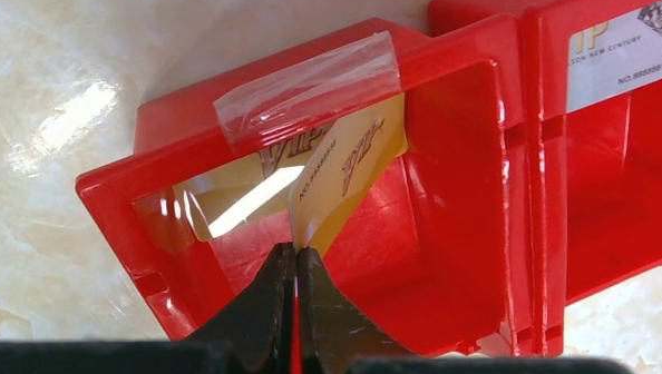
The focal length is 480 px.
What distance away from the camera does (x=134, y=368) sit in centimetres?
3.1

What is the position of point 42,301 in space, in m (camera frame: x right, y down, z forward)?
(-0.131, 0.052, 0.208)

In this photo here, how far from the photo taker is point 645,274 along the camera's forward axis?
329 millimetres

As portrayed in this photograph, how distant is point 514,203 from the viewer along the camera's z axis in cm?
15.5

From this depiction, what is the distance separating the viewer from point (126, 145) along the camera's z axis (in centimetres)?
18.8

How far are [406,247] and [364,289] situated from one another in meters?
0.031

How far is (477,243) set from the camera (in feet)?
0.612

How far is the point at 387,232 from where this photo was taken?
0.245 m

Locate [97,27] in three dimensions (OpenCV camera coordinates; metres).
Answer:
(-0.083, -0.057, 0.166)

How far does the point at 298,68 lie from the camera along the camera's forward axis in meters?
0.115

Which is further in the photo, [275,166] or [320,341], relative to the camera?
[275,166]

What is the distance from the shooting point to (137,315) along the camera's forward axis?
226mm

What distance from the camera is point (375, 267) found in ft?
0.834

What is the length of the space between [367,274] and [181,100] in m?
0.135

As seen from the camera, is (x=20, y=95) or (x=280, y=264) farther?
(x=20, y=95)

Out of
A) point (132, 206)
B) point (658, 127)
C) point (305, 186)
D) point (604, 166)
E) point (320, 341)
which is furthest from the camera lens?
point (604, 166)

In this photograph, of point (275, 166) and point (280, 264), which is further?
point (275, 166)

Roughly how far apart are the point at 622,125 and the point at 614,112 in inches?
0.40

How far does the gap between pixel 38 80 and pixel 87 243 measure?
0.072m

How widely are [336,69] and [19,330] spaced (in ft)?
0.652

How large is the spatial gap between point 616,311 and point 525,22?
28.5cm

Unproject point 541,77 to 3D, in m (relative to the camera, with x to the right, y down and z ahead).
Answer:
(0.055, -0.029, 0.132)

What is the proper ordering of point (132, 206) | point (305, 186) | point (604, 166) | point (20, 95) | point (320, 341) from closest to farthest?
point (320, 341) → point (132, 206) → point (305, 186) → point (20, 95) → point (604, 166)
